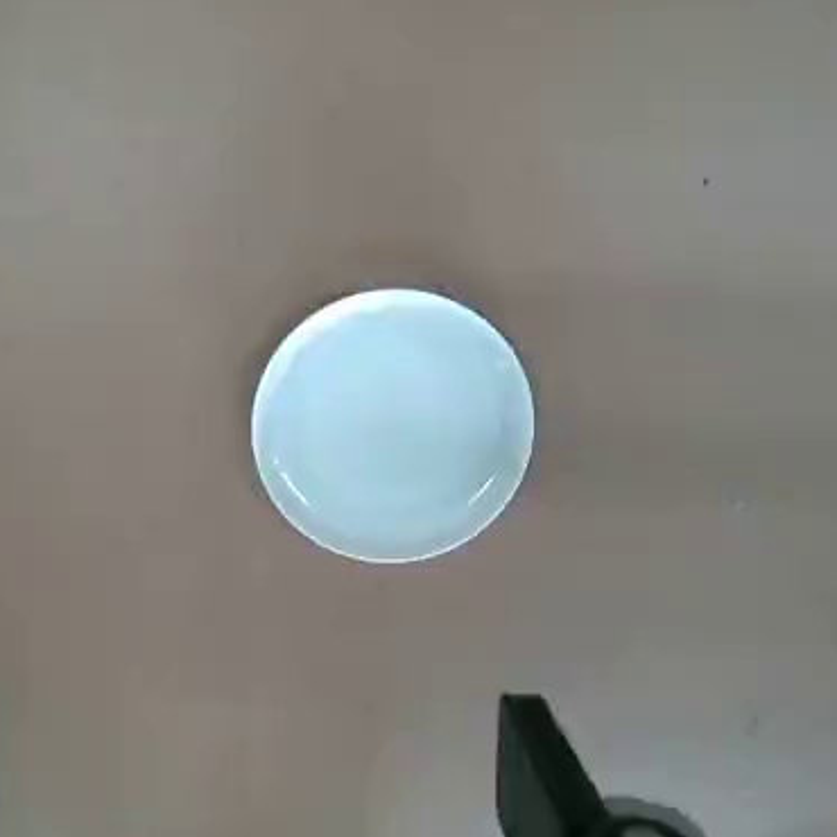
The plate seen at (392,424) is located 44.9 cm from the end effector's fingertips.
